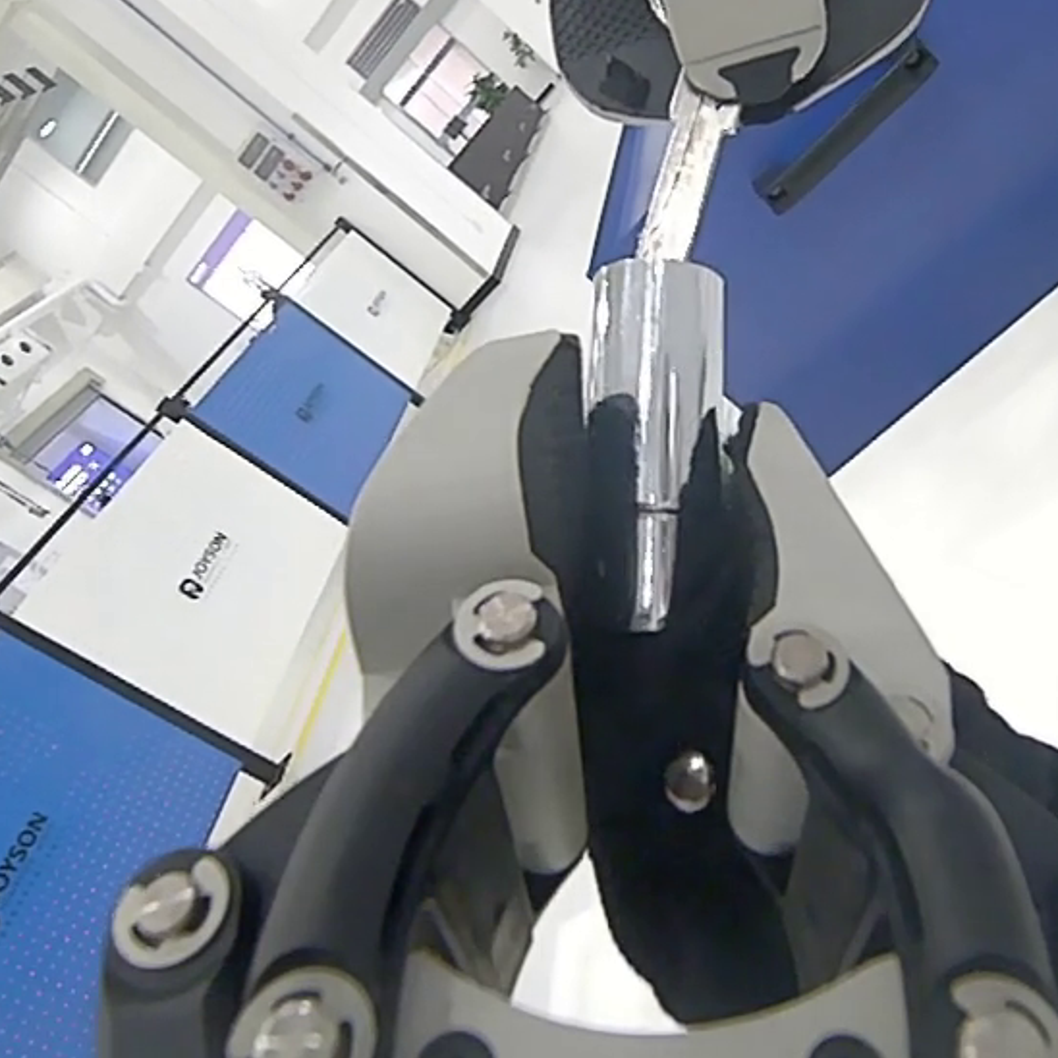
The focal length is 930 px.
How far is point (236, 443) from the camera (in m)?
4.54
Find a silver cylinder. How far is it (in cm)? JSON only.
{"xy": [661, 309], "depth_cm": 12.4}
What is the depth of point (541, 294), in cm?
550.2
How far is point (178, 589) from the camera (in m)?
3.76
